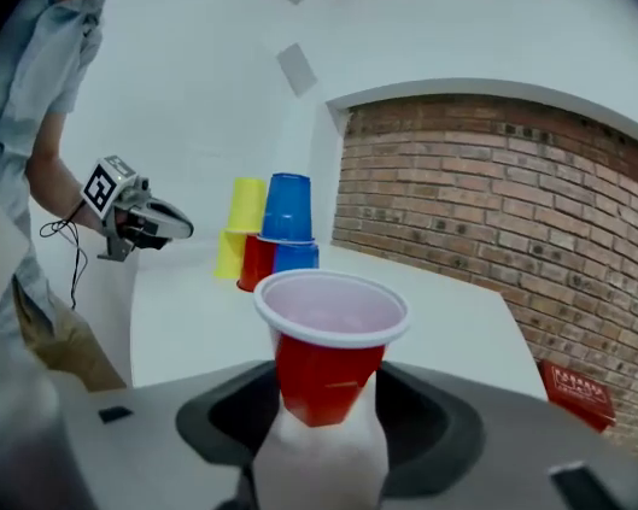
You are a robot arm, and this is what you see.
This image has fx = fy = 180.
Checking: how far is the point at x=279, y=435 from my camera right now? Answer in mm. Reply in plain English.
I'd estimate 68 millimetres.
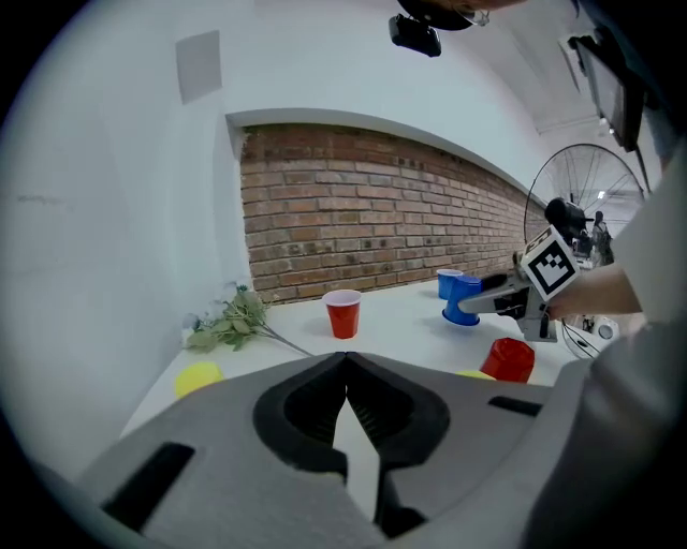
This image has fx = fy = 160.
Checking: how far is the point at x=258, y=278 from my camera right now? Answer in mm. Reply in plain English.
I'd estimate 610 millimetres.
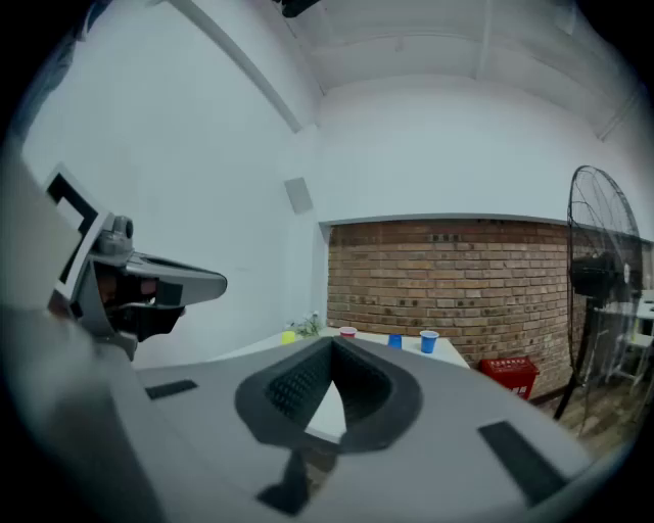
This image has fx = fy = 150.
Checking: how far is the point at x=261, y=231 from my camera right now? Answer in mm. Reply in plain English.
I'd estimate 751 millimetres.
